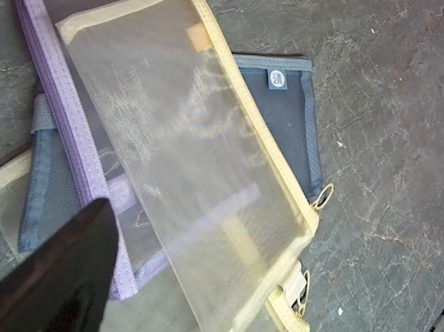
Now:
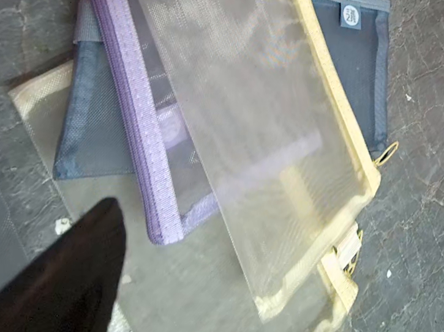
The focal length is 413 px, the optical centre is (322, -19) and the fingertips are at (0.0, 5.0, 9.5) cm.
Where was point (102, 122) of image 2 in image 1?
[59, 200]
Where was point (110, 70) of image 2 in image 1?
[64, 151]
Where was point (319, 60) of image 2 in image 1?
[252, 120]
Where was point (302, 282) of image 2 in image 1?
[251, 321]
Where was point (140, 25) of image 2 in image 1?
[88, 110]
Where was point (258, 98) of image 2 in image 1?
[198, 160]
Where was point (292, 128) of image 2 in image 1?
[232, 183]
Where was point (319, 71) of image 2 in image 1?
[253, 130]
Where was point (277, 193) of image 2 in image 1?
[222, 242]
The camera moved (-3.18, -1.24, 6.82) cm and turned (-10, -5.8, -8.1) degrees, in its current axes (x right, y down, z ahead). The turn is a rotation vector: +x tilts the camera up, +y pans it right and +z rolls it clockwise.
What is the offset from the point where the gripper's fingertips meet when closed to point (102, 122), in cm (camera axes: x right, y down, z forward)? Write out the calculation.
Same point in image 1: (59, 200)
Lens distortion: small, but non-square pixels can throw off triangulation
Depth ≈ 20.7 cm
Right of the camera ≈ -11.0 cm
Down from the camera ≈ 6.6 cm
From the fingertips = (right, down, depth) - fingertips = (-11.0, 6.6, 20.7) - (0.0, 5.0, 9.5) = (-11.0, 1.6, 11.2) cm
Between the fingers? no
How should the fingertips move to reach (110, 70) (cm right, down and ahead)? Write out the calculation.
Same point in image 1: (64, 151)
Lens distortion: small, but non-square pixels can throw off triangulation
Depth ≈ 21.2 cm
Right of the camera ≈ -10.9 cm
Down from the camera ≈ 4.3 cm
From the fingertips = (right, down, depth) - fingertips = (-10.9, 4.3, 21.2) - (0.0, 5.0, 9.5) = (-10.9, -0.7, 11.7) cm
Between the fingers? no
